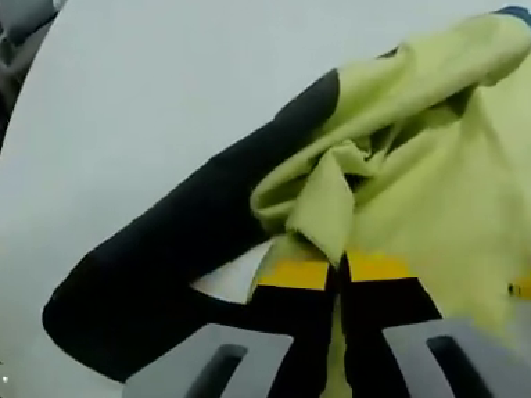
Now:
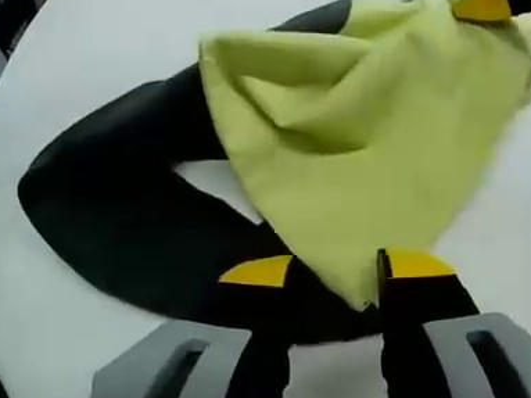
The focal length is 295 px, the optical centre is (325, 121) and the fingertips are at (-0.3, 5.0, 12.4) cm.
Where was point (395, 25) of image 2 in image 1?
[389, 87]
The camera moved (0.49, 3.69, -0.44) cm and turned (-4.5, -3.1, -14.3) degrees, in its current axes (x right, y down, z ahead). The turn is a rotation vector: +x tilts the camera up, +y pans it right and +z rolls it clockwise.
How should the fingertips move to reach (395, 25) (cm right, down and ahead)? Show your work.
Match in image 1: (389, 87)
Lens distortion: too large to triangulate
Estimated depth ≈ 19.1 cm
Right of the camera ≈ 4.9 cm
Down from the camera ≈ -6.6 cm
Offset = (right, down, depth) - fingertips = (4.9, -6.6, 19.1) - (-0.3, 5.0, 12.4) = (5.2, -11.6, 6.7) cm
Between the fingers? no
